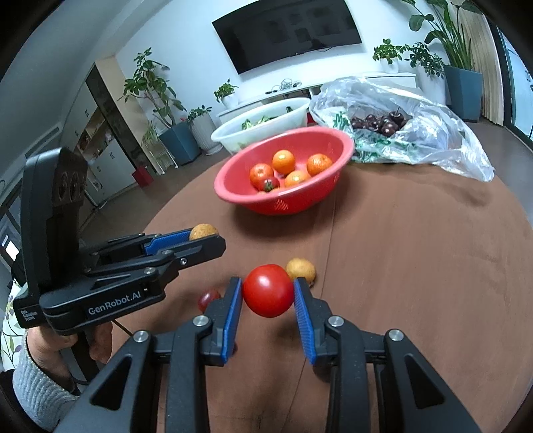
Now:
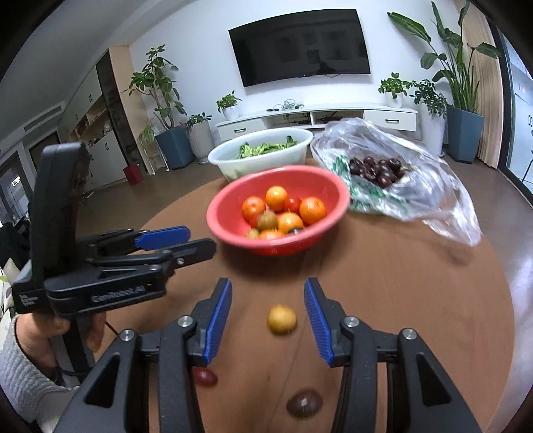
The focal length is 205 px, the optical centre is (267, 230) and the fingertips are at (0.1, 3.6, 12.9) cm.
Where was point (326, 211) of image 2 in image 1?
[332, 162]
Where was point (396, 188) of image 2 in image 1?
[400, 135]
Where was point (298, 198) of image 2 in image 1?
[304, 157]
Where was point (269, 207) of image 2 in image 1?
[277, 171]
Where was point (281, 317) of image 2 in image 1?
[298, 268]
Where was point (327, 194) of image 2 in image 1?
[332, 148]
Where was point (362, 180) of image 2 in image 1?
[365, 132]
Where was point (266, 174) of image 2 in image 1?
[269, 140]
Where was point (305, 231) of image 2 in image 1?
[312, 180]
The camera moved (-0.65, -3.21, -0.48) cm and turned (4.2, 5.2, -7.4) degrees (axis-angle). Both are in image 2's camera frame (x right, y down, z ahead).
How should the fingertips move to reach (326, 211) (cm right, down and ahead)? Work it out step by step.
In image 1: (332, 162)
Lens distortion: too large to triangulate
Depth by eye: about 28.7 cm
Right of the camera: about 8.6 cm
Down from the camera: about -2.8 cm
From the fingertips = (right, down, depth) - fingertips = (8.6, -2.8, 28.7) - (0.1, 3.6, 12.9) = (8.5, -6.4, 15.8) cm
Is that point where the fingertips would close? no
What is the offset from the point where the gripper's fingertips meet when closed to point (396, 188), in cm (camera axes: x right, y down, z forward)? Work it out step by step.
In image 1: (400, 135)
Lens distortion: too large to triangulate
Depth by eye: about 24.9 cm
Right of the camera: about 18.7 cm
Down from the camera: about -6.1 cm
From the fingertips = (right, down, depth) - fingertips = (18.7, -6.1, 24.9) - (0.1, 3.6, 12.9) = (18.6, -9.7, 12.0) cm
Is that point where the fingertips would close? no
